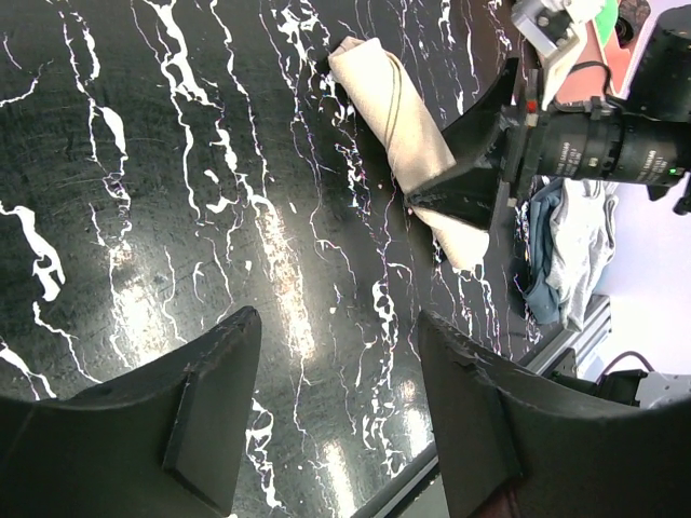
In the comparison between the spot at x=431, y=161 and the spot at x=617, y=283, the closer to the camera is the spot at x=431, y=161.
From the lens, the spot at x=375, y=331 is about 402 millimeters away.
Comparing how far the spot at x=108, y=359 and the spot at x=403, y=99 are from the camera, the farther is the spot at x=403, y=99.
